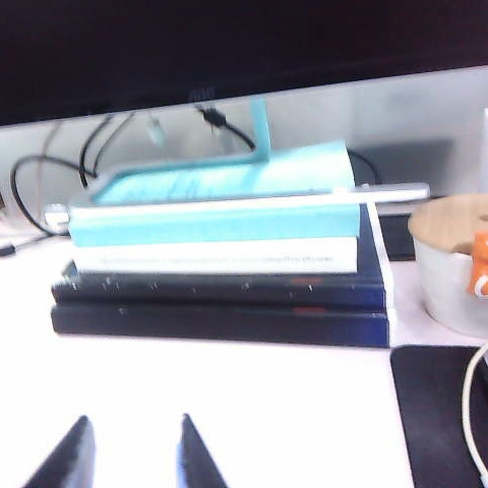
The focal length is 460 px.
The left/right gap between the gripper fingers and the wooden lid measures 0.20 meters right.
In this image, the depth of the wooden lid is roughly 0.35 meters.
